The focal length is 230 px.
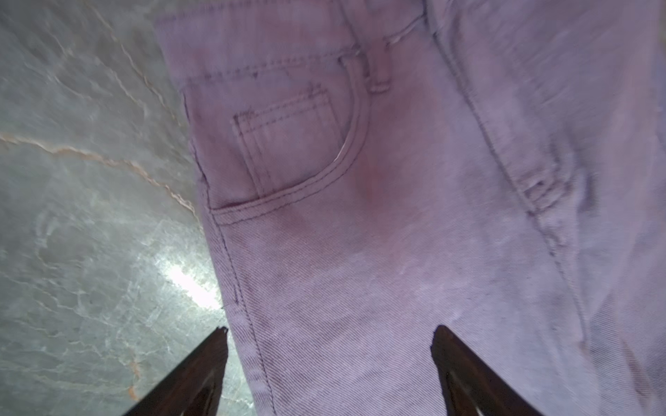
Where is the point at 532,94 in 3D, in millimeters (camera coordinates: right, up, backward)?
(124, 66, -147)

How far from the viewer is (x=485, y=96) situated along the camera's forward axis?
151 millimetres

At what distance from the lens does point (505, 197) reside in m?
0.152

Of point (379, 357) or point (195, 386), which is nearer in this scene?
point (195, 386)

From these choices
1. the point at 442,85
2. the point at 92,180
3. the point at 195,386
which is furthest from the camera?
the point at 442,85

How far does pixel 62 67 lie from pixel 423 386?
28.4 cm

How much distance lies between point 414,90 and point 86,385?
25.6 centimetres

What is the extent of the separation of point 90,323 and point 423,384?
0.703ft

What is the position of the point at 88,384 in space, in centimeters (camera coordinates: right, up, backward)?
(-14.0, -9.5, -13.4)

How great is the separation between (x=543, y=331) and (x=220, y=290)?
20.5cm

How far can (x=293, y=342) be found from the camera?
0.156 meters

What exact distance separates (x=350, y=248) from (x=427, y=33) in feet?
0.458

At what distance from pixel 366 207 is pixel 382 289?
54mm

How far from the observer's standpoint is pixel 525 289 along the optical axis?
152 millimetres

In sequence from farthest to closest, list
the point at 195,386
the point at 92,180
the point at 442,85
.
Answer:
the point at 442,85 > the point at 92,180 > the point at 195,386

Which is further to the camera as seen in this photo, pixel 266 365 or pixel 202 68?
pixel 266 365

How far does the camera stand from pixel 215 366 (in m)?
0.086

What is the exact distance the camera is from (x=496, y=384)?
67 mm

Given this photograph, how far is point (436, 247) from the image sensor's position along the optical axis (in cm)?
16.0

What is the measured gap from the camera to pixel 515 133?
0.490 feet

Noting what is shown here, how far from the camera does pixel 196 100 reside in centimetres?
13.2

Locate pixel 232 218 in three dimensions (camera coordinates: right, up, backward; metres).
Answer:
(-0.061, -0.006, -0.142)

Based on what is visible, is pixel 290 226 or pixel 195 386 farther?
pixel 290 226
